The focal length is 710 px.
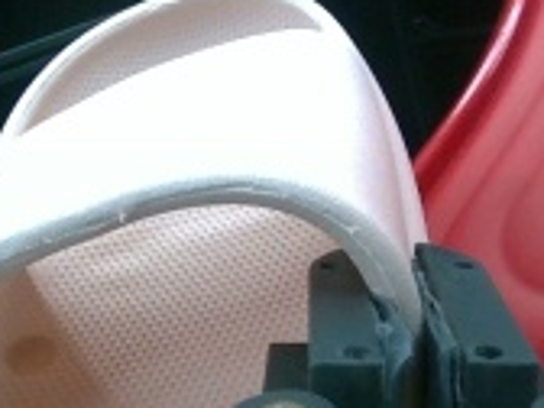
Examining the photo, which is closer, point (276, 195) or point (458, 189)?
point (276, 195)

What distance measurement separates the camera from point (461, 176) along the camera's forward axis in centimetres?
26.6

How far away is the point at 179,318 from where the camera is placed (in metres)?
0.175

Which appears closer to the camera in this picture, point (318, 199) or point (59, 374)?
point (318, 199)

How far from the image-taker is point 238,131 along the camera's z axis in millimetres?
104

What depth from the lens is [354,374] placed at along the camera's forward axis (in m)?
0.076

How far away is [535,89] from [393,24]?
1.257 meters

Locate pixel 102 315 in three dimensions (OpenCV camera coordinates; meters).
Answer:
(-0.041, 0.027, 0.173)

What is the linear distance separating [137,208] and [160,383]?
0.089 metres

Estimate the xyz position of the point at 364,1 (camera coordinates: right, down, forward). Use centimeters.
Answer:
(18.8, -40.2, 143.1)

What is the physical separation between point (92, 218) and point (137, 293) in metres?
0.088

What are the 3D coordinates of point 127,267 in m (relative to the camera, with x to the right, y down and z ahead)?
(-0.035, 0.016, 0.178)

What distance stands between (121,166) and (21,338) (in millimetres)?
80

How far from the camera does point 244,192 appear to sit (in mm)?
90

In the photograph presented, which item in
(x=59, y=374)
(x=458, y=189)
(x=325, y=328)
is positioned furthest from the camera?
(x=458, y=189)

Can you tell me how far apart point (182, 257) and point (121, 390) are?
3.6cm

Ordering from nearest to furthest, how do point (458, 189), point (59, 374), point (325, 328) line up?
point (325, 328) < point (59, 374) < point (458, 189)

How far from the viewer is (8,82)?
1081mm

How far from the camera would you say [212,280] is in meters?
0.178

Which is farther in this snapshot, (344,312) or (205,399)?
(205,399)

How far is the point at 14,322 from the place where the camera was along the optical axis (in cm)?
16.1

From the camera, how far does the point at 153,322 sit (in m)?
0.175
